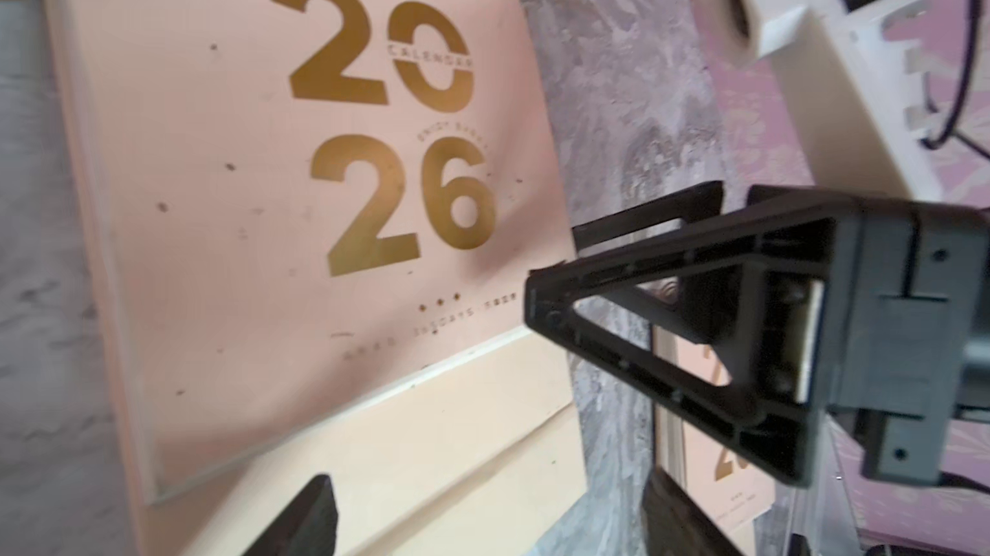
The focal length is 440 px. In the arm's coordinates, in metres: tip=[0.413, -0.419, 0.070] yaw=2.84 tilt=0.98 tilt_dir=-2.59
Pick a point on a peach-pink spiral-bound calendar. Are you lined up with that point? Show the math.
Peach-pink spiral-bound calendar: at (321, 194)
Spot straight below the gripper: (383, 456)
Error right in the picture: about -0.028 m
Error up in the picture: about 0.067 m
Picture right, in the arm's axes = (cos(yaw), sin(yaw)) = (cos(2.84), sin(2.84)) = (-0.955, 0.297)
Picture up, in the arm's axes = (-sin(yaw), cos(yaw)) = (-0.297, -0.955)
Move = error right * picture right + error up * picture up = -0.028 * (-0.955, 0.297) + 0.067 * (-0.297, -0.955) = (0.007, -0.072) m
Target = tip + move = (0.413, -0.419) + (0.007, -0.072) = (0.420, -0.491) m
Length of the move = sqrt(0.007^2 + (-0.072)^2) = 0.072 m
Lined up (within 0.02 m)? 0.072 >= 0.02, so no
